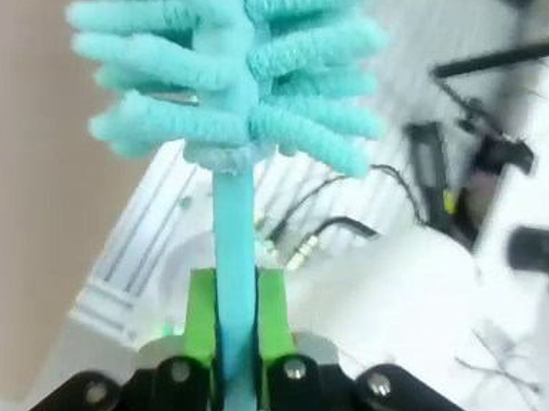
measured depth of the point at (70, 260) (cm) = 47.7
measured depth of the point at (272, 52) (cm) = 10.2
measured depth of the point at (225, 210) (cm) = 11.7
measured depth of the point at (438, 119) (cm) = 84.8
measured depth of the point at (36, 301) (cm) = 46.4
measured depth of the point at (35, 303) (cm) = 46.4
